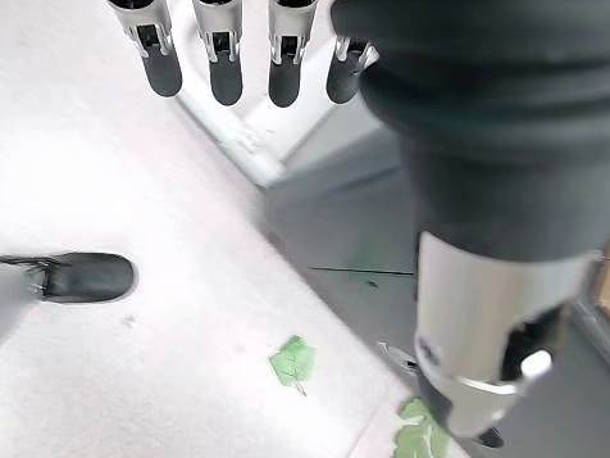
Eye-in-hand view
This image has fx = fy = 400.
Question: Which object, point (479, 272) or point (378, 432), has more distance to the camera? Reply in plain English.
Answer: My answer is point (378, 432).

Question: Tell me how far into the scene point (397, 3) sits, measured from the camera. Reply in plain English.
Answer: Approximately 57 mm.

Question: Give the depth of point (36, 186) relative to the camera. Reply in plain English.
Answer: The camera is 508 mm from point (36, 186).

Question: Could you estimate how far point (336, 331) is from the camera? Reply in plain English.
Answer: Roughly 672 mm from the viewpoint.

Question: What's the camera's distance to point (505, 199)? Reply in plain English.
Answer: That's 67 mm.

